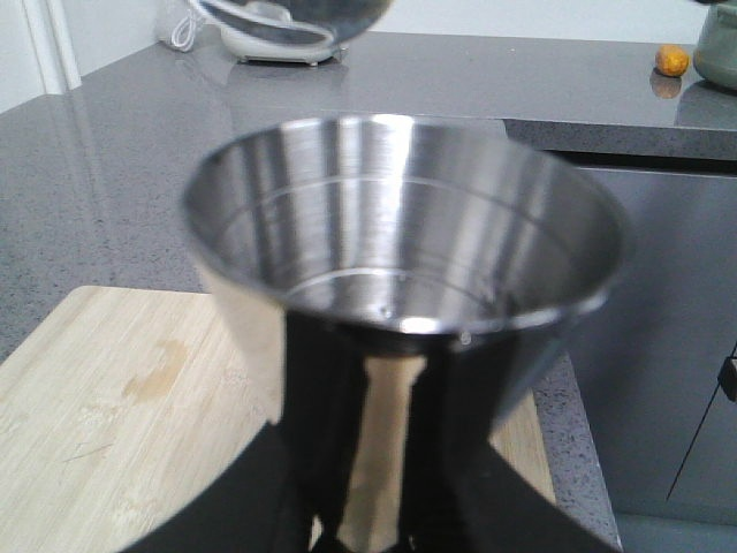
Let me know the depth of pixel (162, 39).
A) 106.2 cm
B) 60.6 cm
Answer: A
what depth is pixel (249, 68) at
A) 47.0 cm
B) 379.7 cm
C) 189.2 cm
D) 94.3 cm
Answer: D
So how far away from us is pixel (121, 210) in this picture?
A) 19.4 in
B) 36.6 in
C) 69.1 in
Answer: A
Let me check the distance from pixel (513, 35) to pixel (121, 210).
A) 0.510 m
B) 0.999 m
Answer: B
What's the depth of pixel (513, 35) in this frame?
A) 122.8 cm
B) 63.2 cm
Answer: A
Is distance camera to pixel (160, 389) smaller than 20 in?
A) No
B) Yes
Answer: B
